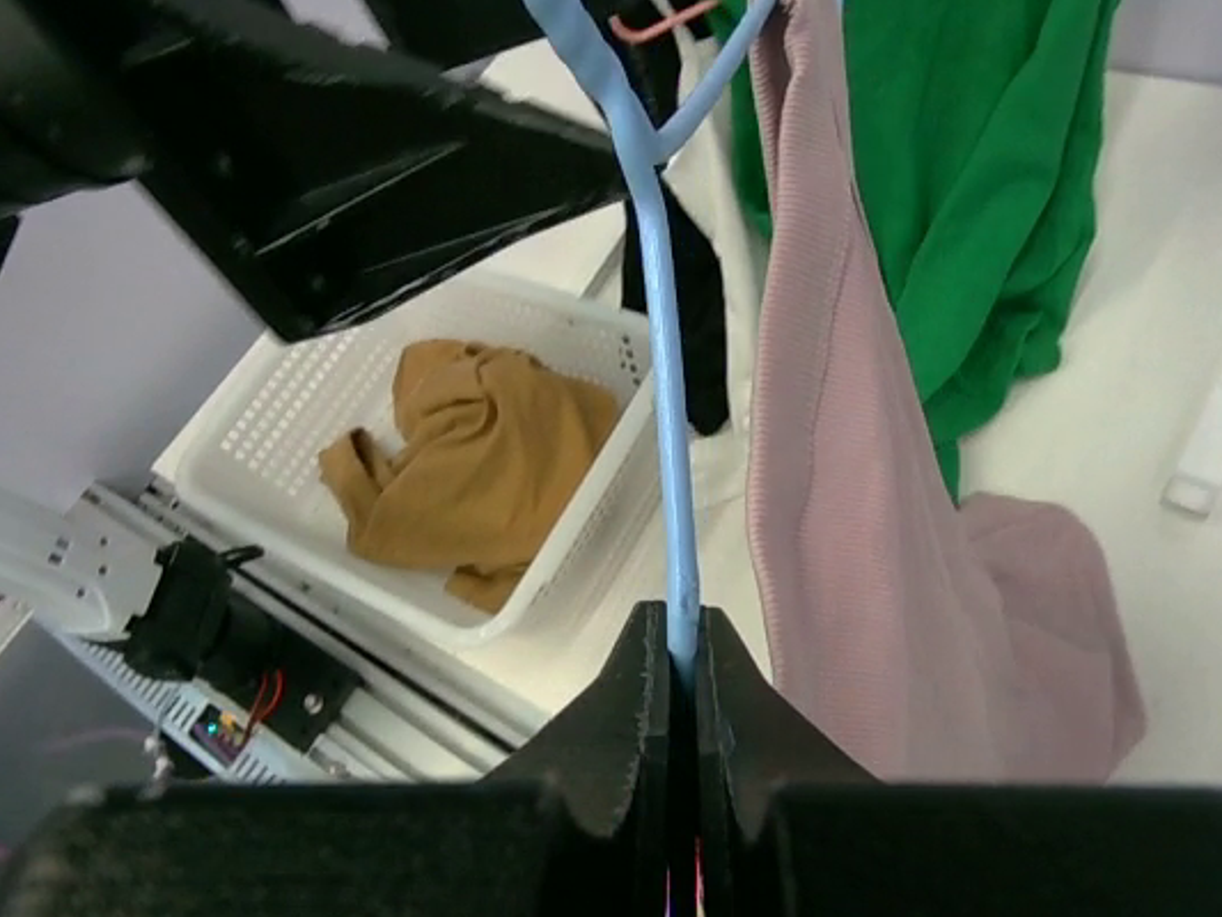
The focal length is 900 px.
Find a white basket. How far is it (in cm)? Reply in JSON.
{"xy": [251, 473], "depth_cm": 73.9}
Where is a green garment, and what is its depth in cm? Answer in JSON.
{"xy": [973, 33], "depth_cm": 53.3}
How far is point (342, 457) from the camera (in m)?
0.75
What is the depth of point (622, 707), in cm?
9.5
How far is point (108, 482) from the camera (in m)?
0.88
